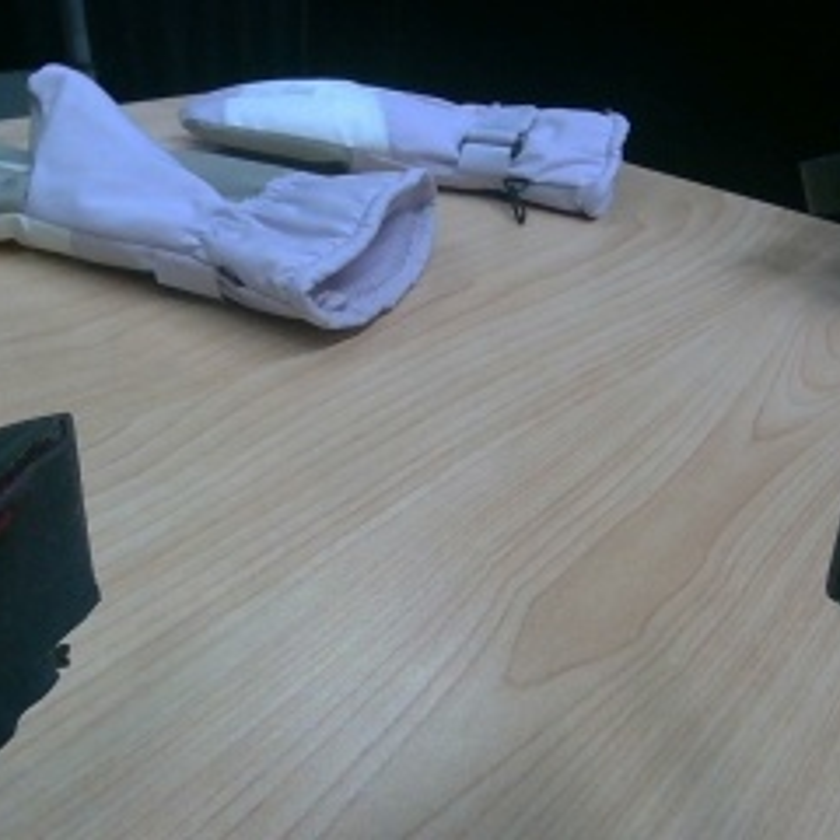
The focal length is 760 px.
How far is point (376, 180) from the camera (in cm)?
30.7
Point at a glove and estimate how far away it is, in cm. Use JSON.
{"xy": [530, 152], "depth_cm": 39.1}
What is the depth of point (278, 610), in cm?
16.7
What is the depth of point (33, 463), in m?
0.08
